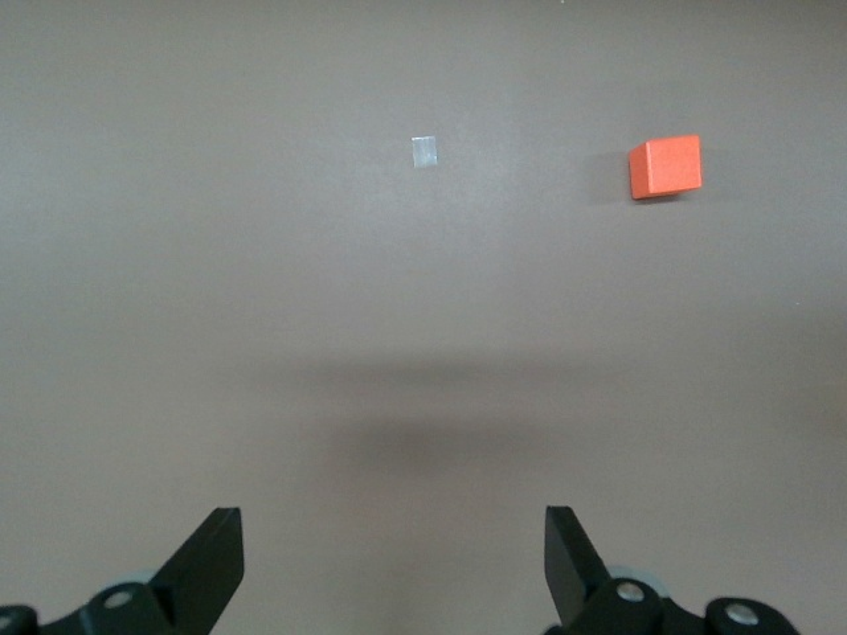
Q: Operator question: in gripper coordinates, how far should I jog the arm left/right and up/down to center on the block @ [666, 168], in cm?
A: It's 23.6 centimeters to the right and 18.0 centimeters up.
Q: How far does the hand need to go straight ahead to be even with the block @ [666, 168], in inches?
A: 13.2 inches in the pointing direction.
